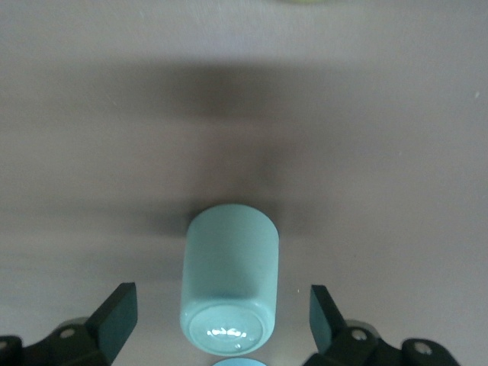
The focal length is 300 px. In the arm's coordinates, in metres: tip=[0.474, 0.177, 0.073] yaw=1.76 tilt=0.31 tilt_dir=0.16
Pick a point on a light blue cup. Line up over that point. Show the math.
Light blue cup: at (231, 253)
Going straight down, the gripper lands at: (226, 287)
Offset right in the picture ≈ 0.003 m
Offset up in the picture ≈ 0.003 m
Picture right, in the arm's axes = (cos(yaw), sin(yaw)) = (cos(1.76), sin(1.76)) = (-0.188, 0.982)
Picture up, in the arm's axes = (-sin(yaw), cos(yaw)) = (-0.982, -0.188)
Move = offset right × picture right + offset up × picture up = 0.003 × (-0.188, 0.982) + 0.003 × (-0.982, -0.188) = (-0.004, 0.002) m
Goal = tip + move = (0.474, 0.177) + (-0.004, 0.002) = (0.470, 0.179) m
Length of the move = √((-0.004)² + 0.002²) = 0.004 m
Lined up to begin with (within 0.02 m)? 0.004 < 0.02, so yes
